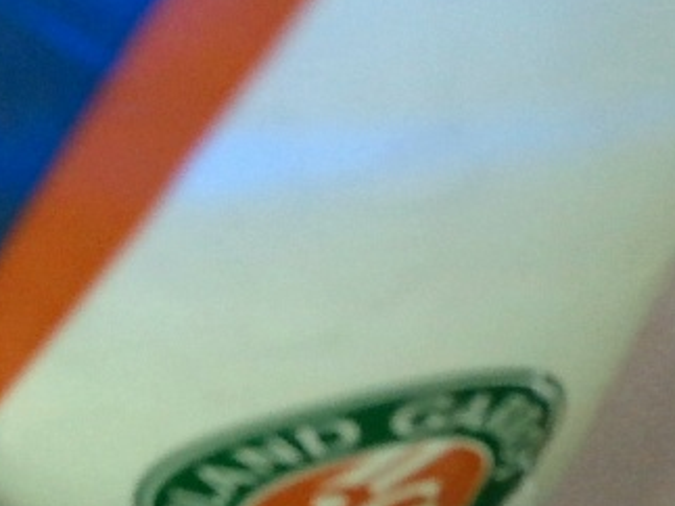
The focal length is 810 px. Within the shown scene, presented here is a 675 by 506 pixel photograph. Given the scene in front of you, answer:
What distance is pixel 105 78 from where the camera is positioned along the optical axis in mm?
71

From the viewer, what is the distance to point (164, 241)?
0.243 feet

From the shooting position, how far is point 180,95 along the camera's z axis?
0.070 metres

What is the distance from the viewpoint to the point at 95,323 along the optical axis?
79mm

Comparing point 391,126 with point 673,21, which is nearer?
point 391,126

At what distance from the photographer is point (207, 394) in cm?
8.0

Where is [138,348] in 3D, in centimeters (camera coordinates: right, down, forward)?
(-1.9, 0.9, 7.9)

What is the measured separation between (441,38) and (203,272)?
30 mm

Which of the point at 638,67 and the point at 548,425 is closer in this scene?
the point at 638,67

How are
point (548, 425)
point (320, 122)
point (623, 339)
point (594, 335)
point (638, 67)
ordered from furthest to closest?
point (623, 339) > point (594, 335) > point (548, 425) > point (638, 67) > point (320, 122)

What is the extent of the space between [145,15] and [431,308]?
0.039 meters

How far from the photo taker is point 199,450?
82 mm

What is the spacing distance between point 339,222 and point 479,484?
0.040 metres

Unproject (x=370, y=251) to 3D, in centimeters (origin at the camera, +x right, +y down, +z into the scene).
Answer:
(0.3, 0.0, 7.6)

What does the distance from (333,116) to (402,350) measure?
0.025m

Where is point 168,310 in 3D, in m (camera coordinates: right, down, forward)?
(-0.016, 0.005, 0.077)

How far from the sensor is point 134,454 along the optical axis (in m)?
0.084

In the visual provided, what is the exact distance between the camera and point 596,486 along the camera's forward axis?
17.7cm

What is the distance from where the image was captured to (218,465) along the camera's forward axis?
0.270 ft

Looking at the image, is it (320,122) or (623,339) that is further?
(623,339)

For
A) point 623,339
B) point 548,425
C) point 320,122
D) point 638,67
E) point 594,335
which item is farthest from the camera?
point 623,339
